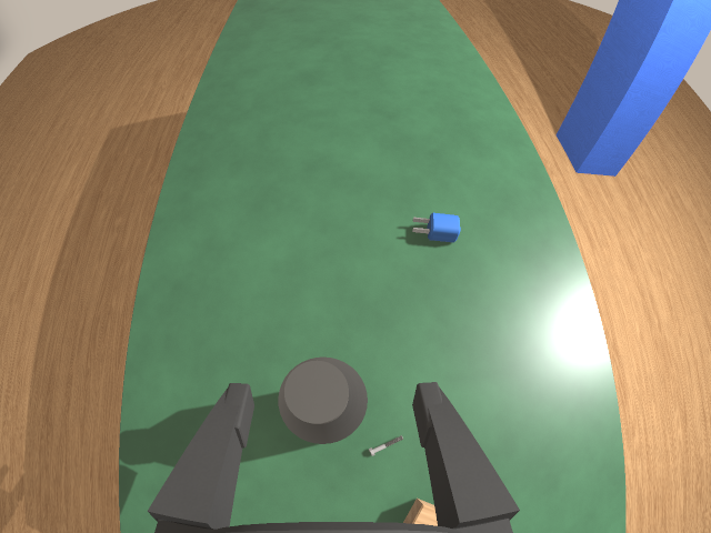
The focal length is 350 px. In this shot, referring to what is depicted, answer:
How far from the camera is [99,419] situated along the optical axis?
103.7 cm

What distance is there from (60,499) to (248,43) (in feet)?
5.716

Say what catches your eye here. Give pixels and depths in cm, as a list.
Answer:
- bolt [384, 445]: 26.5 cm
- charger [440, 227]: 34.0 cm
- cube [421, 513]: 22.0 cm
- bottle [322, 400]: 15.3 cm

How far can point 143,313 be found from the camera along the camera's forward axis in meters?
0.316

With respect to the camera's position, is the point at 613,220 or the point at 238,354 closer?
the point at 238,354

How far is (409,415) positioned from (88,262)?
5.604ft

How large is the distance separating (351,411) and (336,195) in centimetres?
26.1

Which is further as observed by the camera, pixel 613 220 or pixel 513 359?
pixel 613 220

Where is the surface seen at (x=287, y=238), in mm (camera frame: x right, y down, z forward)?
(-71, -29, 359)

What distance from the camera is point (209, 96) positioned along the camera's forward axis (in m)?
0.477

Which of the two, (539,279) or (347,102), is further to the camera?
(347,102)

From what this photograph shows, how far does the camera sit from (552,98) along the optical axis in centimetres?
197.0

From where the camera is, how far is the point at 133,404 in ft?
0.896

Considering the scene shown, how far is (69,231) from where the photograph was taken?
1430 mm

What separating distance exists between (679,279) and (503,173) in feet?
6.177

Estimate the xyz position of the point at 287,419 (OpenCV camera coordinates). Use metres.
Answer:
(-0.037, 0.085, 0.181)

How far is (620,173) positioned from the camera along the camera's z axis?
5.516ft

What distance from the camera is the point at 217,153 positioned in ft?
1.364
